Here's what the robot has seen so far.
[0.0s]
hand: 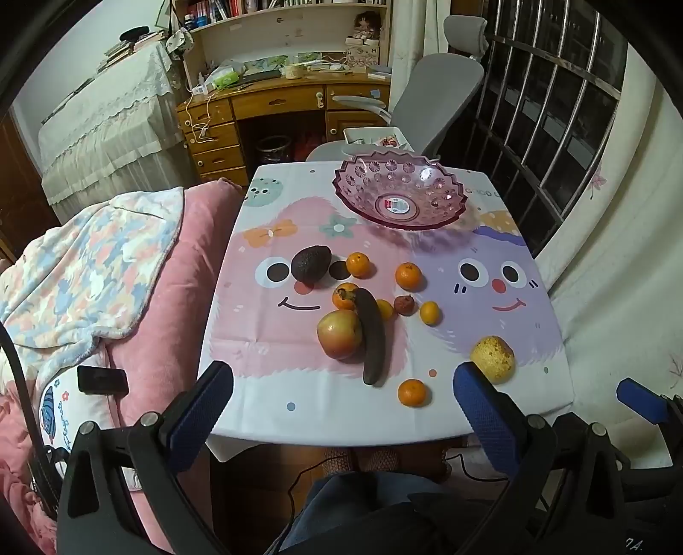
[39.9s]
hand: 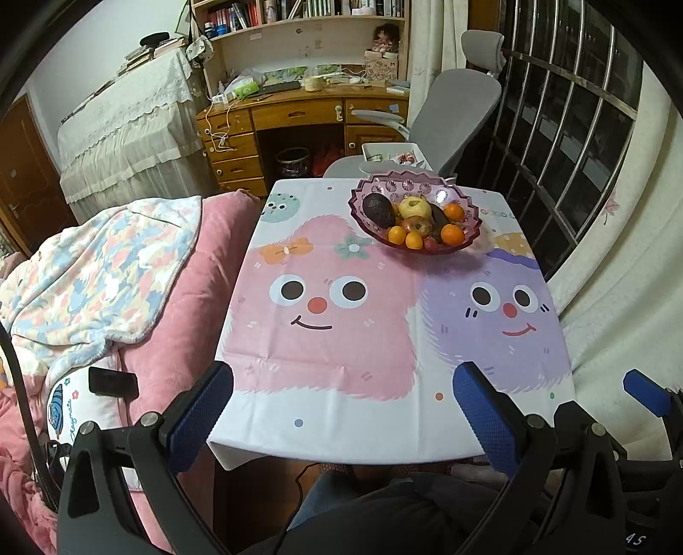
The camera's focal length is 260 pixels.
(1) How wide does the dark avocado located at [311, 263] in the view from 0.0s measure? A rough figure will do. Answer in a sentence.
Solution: The breadth of the dark avocado located at [311, 263] in the view from 0.0s is about 0.08 meters.
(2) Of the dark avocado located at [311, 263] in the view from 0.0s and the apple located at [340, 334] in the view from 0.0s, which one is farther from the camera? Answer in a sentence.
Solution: Between the apple located at [340, 334] in the view from 0.0s and the dark avocado located at [311, 263] in the view from 0.0s, the more distant from the lens is the dark avocado.
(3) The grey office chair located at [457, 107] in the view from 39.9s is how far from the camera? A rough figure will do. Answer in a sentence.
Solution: The range from the camera to the grey office chair located at [457, 107] in the view from 39.9s is 0.65 meters.
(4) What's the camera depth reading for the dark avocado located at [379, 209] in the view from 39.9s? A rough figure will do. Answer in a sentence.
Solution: The range from the camera to the dark avocado located at [379, 209] in the view from 39.9s is 0.48 meters.
